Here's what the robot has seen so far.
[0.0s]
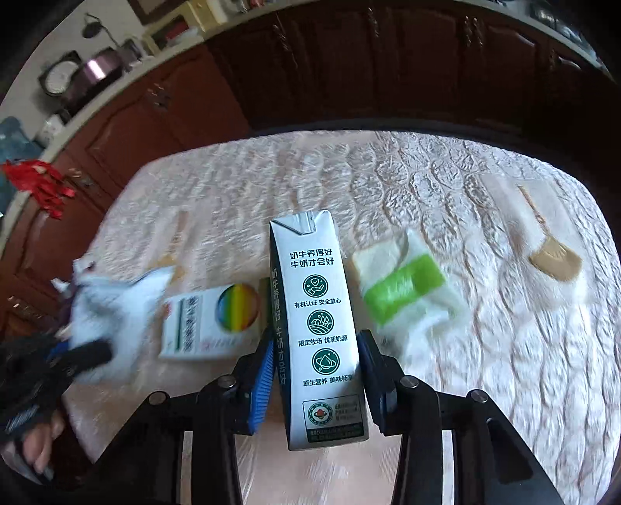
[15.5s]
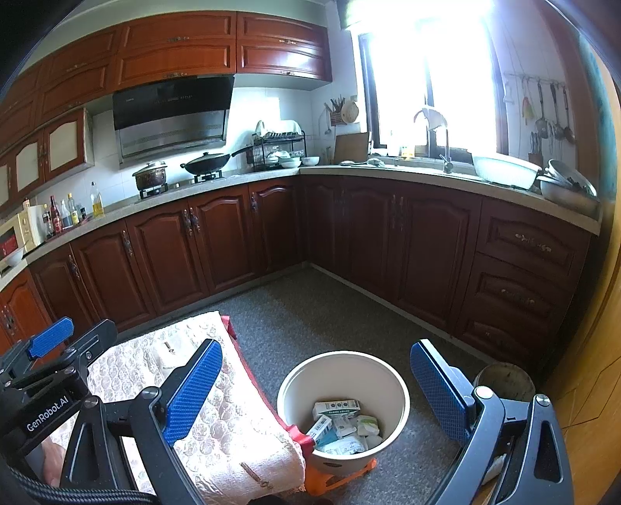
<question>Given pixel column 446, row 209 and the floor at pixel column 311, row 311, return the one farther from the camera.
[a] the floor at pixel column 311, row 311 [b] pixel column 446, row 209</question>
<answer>[a] the floor at pixel column 311, row 311</answer>
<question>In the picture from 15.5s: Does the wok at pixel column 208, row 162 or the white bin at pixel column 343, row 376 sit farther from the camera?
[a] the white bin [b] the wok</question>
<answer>[b] the wok</answer>
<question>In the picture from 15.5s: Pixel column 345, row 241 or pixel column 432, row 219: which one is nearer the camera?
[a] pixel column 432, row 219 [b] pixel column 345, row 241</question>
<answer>[a] pixel column 432, row 219</answer>
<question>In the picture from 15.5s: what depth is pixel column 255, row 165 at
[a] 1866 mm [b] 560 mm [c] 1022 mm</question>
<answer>[a] 1866 mm</answer>
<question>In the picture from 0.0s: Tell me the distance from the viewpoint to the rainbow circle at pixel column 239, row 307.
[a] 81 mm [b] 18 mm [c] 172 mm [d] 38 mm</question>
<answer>[c] 172 mm</answer>
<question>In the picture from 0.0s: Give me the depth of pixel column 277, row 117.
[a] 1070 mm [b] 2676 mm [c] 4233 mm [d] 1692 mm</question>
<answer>[a] 1070 mm</answer>
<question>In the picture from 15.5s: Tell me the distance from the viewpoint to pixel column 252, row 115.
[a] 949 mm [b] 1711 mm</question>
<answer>[b] 1711 mm</answer>
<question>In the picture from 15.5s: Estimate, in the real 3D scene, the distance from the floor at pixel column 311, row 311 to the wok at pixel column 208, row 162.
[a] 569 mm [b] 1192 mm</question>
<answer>[b] 1192 mm</answer>
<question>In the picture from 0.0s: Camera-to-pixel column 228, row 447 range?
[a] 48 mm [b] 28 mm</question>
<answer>[a] 48 mm</answer>
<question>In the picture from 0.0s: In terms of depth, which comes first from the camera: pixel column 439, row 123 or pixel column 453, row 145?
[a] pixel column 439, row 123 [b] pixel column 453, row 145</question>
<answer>[b] pixel column 453, row 145</answer>
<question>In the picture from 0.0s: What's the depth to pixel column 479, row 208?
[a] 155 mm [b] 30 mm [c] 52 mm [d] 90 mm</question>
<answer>[a] 155 mm</answer>
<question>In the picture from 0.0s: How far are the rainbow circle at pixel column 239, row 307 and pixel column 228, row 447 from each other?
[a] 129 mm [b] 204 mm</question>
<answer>[a] 129 mm</answer>
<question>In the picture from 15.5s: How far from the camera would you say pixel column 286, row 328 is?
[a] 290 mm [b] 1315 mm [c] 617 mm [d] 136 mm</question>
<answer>[b] 1315 mm</answer>
